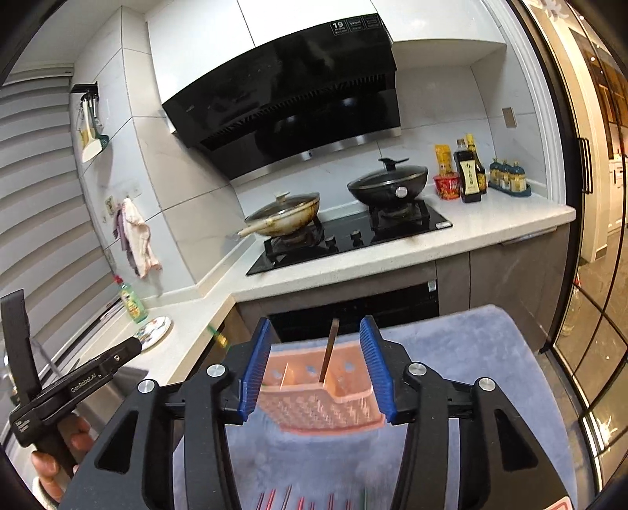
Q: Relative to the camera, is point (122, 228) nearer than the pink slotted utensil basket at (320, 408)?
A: No.
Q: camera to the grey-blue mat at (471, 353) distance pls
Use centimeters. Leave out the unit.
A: 35.0
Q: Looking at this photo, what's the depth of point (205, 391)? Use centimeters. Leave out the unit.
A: 6.5
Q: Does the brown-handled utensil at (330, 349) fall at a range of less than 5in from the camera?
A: No.
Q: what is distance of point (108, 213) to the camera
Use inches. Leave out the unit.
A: 29.5
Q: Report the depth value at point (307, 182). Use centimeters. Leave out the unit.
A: 118.3
